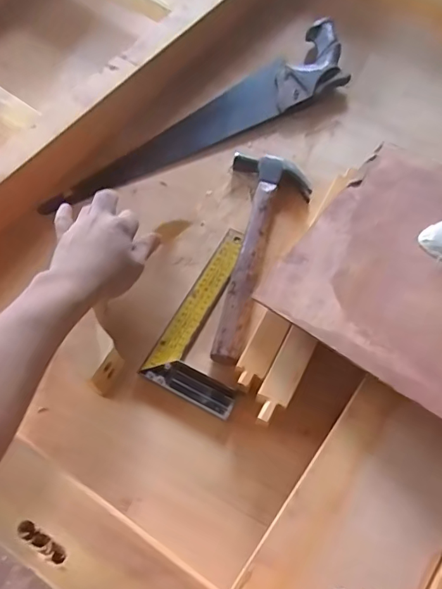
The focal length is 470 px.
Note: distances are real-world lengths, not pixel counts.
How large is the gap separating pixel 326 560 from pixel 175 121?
64.1 centimetres

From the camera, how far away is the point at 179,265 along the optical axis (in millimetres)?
673

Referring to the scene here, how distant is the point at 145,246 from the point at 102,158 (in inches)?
9.83

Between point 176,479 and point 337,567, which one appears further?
point 176,479

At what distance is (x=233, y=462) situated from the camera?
560mm

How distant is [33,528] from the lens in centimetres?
41.6

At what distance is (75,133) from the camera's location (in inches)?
26.44

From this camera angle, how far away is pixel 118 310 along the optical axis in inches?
24.95

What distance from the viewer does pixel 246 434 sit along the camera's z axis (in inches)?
22.27

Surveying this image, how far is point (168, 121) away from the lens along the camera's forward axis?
754 mm

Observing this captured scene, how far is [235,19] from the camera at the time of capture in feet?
2.62

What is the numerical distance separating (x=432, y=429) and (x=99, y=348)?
1.250ft

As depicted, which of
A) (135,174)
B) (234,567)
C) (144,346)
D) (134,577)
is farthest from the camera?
(135,174)

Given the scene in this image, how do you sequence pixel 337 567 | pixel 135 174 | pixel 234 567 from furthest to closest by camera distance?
pixel 135 174 → pixel 234 567 → pixel 337 567

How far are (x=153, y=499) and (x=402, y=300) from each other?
1.215 ft

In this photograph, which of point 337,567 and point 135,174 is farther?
point 135,174

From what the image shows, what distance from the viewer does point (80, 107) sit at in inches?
27.30

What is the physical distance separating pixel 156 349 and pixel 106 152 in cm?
31.6

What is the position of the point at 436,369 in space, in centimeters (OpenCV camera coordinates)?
(22.9, 8.0, 50.1)

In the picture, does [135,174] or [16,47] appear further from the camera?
[16,47]

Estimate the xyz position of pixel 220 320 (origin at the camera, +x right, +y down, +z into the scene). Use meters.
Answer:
(0.000, 0.034, 0.617)

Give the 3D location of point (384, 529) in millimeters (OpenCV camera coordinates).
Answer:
(163, 235, 472)

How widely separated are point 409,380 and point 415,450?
8.1cm
